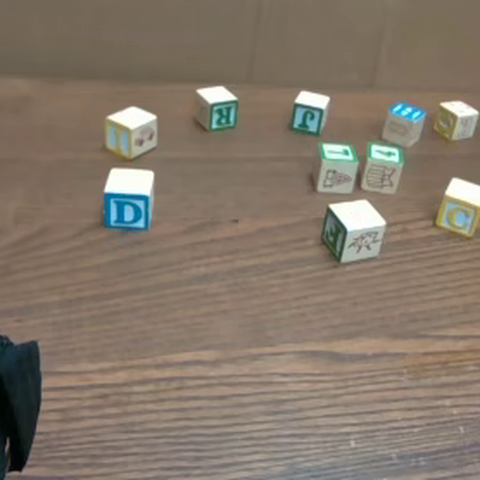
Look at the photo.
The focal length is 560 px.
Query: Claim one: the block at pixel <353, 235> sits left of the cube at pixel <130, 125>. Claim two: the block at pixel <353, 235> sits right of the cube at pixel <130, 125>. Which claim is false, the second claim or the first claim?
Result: The first claim
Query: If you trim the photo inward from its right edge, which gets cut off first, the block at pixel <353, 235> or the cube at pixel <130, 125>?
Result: The block
